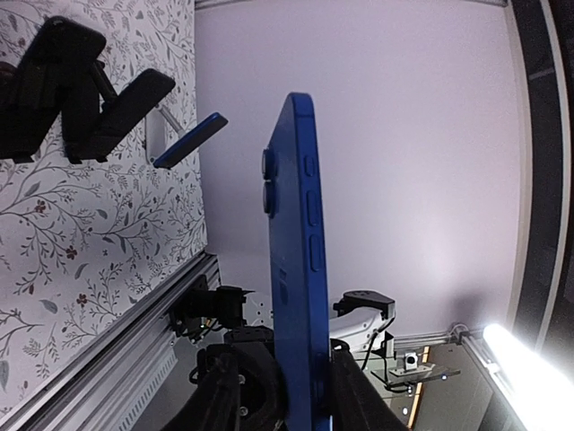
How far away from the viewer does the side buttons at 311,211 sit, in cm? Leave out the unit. 9.6
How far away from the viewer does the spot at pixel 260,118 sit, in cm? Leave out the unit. 77.0
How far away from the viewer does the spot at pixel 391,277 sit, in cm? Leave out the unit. 80.2
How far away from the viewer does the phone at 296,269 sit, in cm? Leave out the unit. 10.2
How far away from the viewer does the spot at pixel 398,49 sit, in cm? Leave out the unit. 70.5
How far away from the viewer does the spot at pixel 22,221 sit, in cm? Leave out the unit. 23.9
